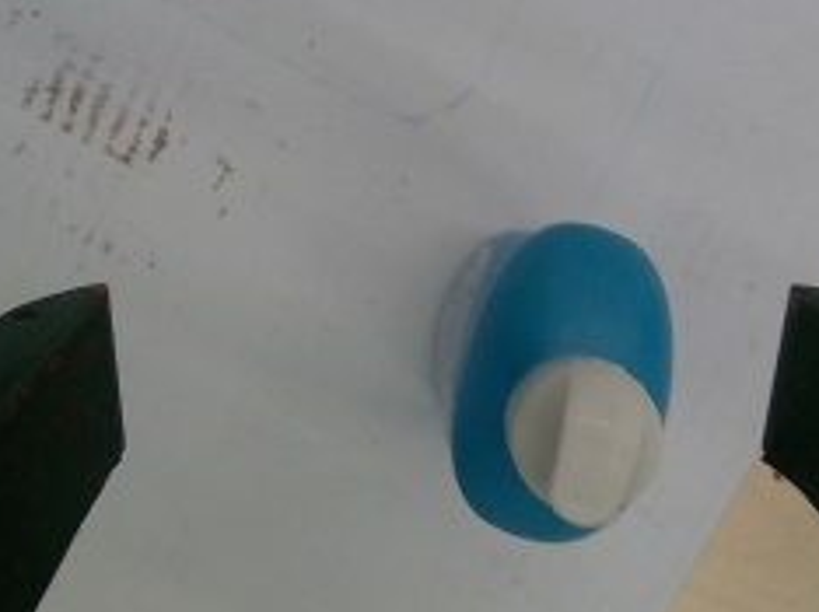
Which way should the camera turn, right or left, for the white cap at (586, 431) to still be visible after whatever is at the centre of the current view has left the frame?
Right.
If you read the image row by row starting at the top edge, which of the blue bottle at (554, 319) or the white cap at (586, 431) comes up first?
The blue bottle.
